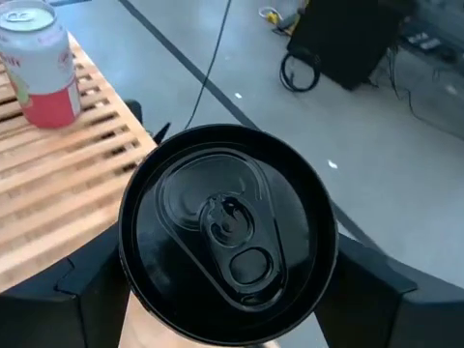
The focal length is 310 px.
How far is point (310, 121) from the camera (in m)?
1.987
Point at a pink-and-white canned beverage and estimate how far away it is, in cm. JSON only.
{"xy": [32, 43], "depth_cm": 28.1}
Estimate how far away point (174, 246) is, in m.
0.078
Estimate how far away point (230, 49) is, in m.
2.330
